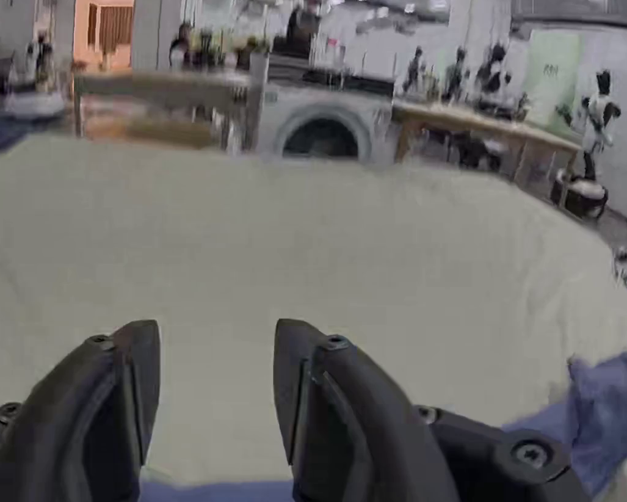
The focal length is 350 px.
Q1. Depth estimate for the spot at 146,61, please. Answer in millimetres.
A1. approximately 4809 mm

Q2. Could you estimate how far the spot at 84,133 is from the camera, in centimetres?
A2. approximately 132.4 cm

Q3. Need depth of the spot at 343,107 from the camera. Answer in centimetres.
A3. approximately 137.5 cm

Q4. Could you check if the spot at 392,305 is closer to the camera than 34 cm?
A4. no

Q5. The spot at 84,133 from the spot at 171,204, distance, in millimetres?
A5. approximately 1204 mm

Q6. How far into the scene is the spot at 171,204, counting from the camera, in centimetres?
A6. approximately 57.6 cm

